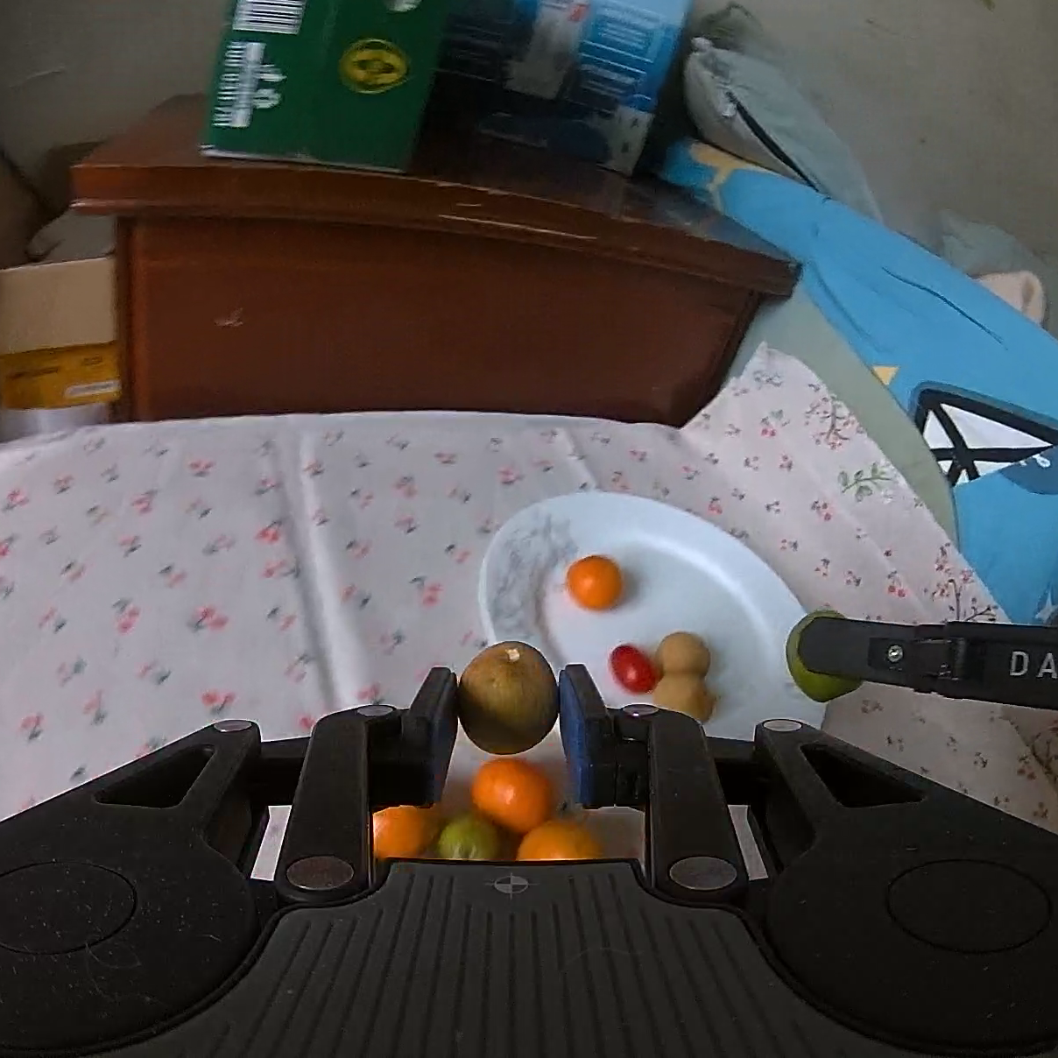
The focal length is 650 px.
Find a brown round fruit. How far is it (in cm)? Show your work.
Pixel: (510, 684)
Edges: (507, 642), (507, 754)
Apparent size = 754 - 642 = 112 px
Real size ≈ 2.6 cm
Depth = focal length * real size / apparent size = 650 * 2.6 / 112 = 15.1 cm
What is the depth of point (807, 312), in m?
0.449
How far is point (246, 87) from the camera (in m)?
0.257
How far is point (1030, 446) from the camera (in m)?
0.293
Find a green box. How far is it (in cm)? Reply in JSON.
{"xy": [329, 47], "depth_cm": 25.5}
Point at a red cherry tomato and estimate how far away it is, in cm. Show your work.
Pixel: (631, 668)
Edges: (613, 650), (652, 689)
Apparent size = sqrt((652 - 613)^2 + (689 - 650)^2) = 55 px
Real size ≈ 2.7 cm
Depth = focal length * real size / apparent size = 650 * 2.7 / 55 = 31.9 cm
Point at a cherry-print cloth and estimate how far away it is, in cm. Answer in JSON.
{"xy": [62, 605], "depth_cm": 25.8}
